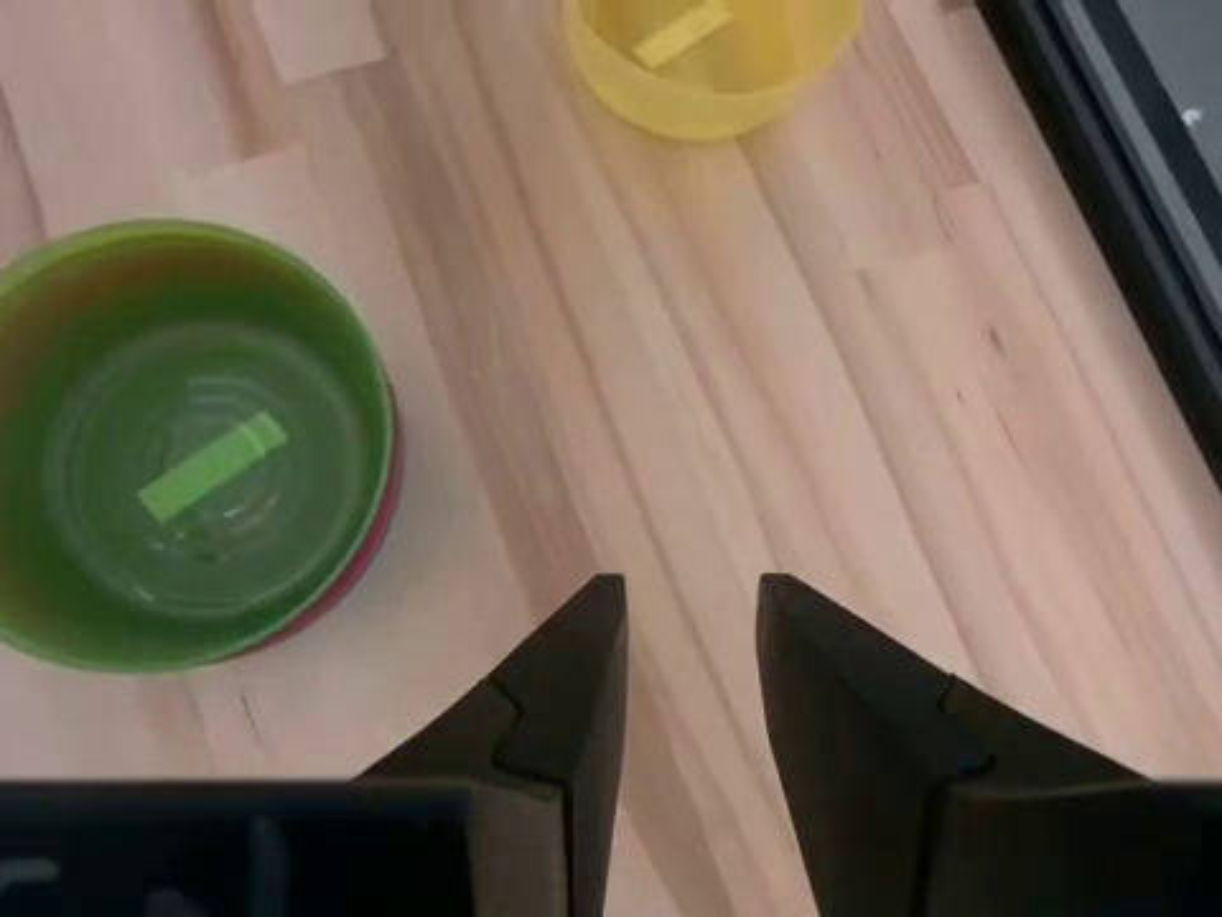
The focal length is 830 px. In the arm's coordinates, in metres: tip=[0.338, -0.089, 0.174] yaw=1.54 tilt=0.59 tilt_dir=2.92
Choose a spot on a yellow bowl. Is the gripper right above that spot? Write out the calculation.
Yellow bowl: pixel (696, 64)
Spot straight below the gripper: (586, 631)
Offset right in the picture ≈ 0.042 m
Offset up in the picture ≈ 0.233 m
Picture right, in the arm's axes = (cos(yaw), sin(yaw)) = (cos(1.54), sin(1.54)) = (0.031, 1.000)
Picture up, in the arm's axes = (-sin(yaw), cos(yaw)) = (-1.000, 0.031)
Move = offset right × picture right + offset up × picture up = 0.042 × (0.031, 1.000) + 0.233 × (-1.000, 0.031) = (-0.232, 0.049) m
Target = tip + move = (0.338, -0.089) + (-0.232, 0.049) = (0.106, -0.040) m
Distance to move = √((-0.232)² + 0.049²) = 0.237 m
Lined up (within 0.02 m)? 0.237 ≥ 0.02, so no
